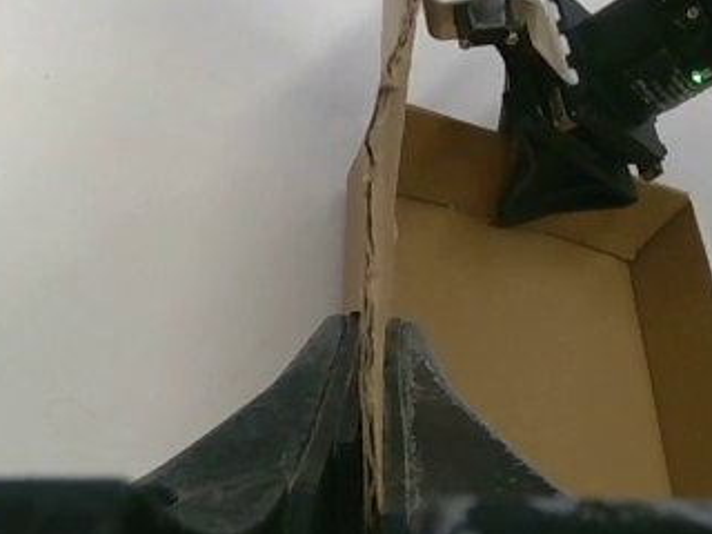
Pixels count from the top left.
- Please report the distance between the lens and the point at (x=299, y=325). Report lengths in millimetres.
- 423mm
- what is distance between the point at (x=203, y=499) and the point at (x=299, y=325)
Report lengths in millimetres.
- 349mm
- Quick check: how far is the point at (x=441, y=279) from the point at (x=121, y=475)? Report lengths in millimetres.
- 190mm
